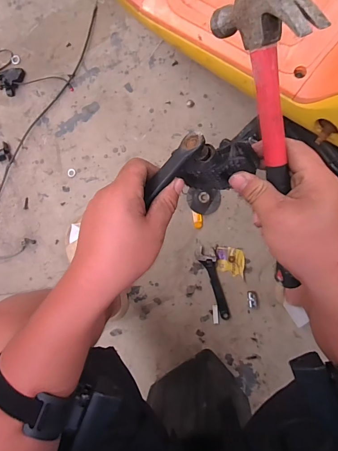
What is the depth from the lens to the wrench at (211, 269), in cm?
84.0
